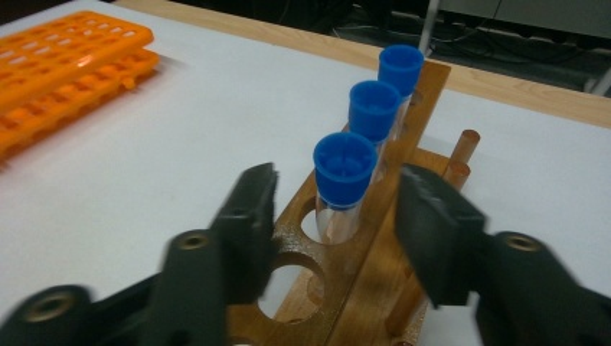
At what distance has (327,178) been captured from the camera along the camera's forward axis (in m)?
0.075

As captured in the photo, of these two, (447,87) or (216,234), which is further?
(447,87)

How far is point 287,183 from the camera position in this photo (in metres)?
0.241

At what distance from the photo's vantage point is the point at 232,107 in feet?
1.021

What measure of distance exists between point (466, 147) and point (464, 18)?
2.027 metres

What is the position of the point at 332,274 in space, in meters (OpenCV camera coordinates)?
(0.009, 0.033, 0.102)

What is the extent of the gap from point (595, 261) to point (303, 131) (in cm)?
22.2

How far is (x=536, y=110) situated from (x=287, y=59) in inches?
10.96

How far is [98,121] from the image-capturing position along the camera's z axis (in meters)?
0.301

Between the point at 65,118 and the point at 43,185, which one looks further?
the point at 65,118

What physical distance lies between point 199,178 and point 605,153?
330mm

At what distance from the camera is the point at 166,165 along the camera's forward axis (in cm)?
25.8

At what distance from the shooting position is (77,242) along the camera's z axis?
210 millimetres

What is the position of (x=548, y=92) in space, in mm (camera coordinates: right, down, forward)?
(275, -90, 351)

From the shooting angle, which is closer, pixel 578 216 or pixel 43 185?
pixel 578 216

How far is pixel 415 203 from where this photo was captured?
0.084 metres

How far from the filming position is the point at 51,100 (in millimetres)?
279
